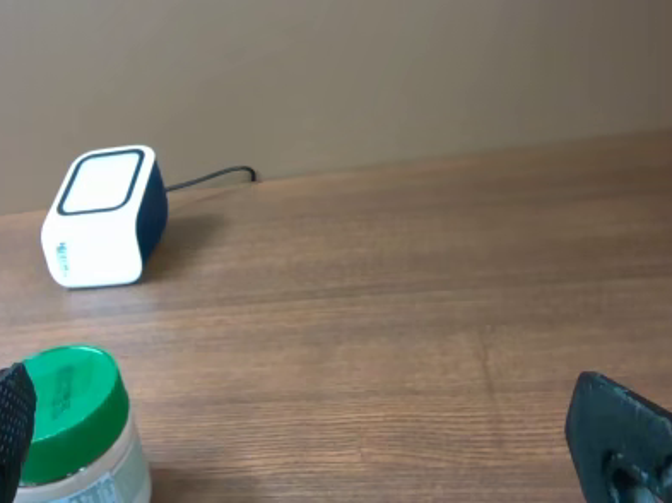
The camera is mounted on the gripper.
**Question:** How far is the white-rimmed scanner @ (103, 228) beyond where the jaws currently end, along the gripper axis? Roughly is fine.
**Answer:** 35cm forward.

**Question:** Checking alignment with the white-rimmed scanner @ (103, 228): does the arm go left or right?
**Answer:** Left.

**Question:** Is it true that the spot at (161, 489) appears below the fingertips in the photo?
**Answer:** Yes.

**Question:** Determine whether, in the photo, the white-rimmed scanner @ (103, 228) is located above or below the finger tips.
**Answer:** Above.

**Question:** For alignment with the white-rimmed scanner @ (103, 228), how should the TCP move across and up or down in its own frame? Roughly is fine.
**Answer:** 17cm left, 15cm down.

